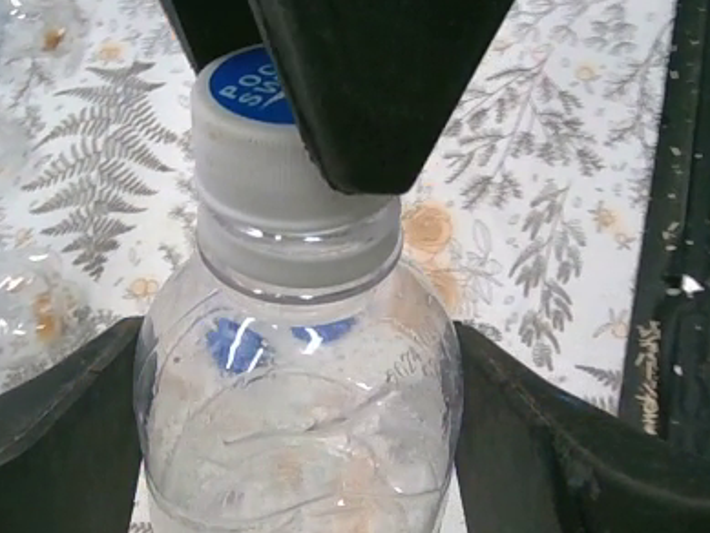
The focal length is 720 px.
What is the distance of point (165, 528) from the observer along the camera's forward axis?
0.13 m

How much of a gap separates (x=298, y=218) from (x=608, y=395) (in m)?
0.32

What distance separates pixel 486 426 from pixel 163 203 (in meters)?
0.35

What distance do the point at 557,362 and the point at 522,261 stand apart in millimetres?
58

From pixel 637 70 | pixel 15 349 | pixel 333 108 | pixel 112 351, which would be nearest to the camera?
pixel 333 108

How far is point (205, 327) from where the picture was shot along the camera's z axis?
0.11 metres

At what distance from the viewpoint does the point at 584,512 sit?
7.5cm

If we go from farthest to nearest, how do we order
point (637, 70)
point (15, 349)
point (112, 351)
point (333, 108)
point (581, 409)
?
point (637, 70) → point (15, 349) → point (112, 351) → point (581, 409) → point (333, 108)

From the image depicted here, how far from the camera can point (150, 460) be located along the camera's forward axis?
12.5 centimetres

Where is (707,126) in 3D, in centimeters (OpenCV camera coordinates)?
(20.3, -8.1, 42.3)

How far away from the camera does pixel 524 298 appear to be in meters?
0.39

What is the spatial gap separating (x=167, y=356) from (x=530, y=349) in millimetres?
294

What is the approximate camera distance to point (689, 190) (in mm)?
411

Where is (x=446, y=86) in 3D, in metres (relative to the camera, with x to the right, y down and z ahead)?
(0.010, -0.019, 0.076)

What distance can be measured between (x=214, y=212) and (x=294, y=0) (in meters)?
0.04

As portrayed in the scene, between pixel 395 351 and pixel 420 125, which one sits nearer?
pixel 420 125

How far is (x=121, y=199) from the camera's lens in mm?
438

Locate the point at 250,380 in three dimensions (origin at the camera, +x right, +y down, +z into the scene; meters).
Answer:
(-0.016, 0.018, 0.111)

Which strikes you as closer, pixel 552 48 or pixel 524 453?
pixel 524 453

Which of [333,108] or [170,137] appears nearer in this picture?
[333,108]

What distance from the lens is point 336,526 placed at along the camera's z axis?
4.81 inches

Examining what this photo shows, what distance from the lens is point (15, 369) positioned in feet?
1.33

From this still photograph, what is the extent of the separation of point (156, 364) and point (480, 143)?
339 mm
